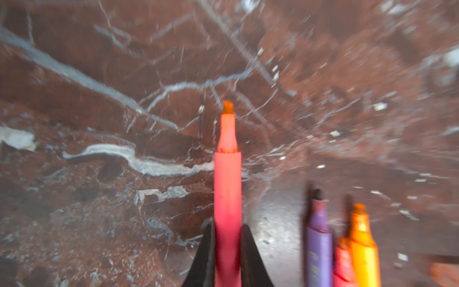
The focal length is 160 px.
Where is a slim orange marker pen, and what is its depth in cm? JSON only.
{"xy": [227, 192], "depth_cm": 8.3}
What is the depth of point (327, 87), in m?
0.122
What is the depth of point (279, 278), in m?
0.120
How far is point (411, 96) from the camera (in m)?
0.127
